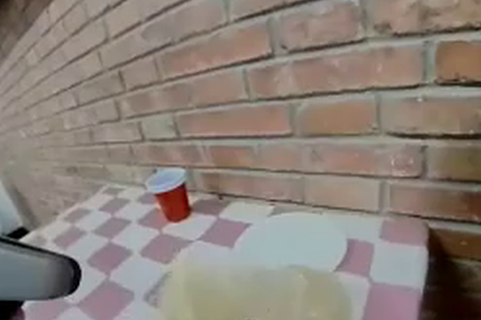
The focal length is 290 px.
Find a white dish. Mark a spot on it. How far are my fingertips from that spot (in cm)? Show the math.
Where the fingertips would meet: at (187, 317), depth ≈ 10.7 cm
White dish: at (284, 239), depth ≈ 42.5 cm
Ahead = object depth - fingertip depth = 42.5 - 10.7 = 31.8 cm
Right of the fingertips ≈ 12.4 cm
Down from the fingertips ≈ 3.7 cm
Total distance = sqrt(ahead^2 + right^2 + down^2) = sqrt(31.8^2 + 12.4^2 + 3.7^2) = 34.3 cm
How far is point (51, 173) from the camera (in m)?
1.267
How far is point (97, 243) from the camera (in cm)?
57.8
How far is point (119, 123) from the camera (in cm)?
72.5
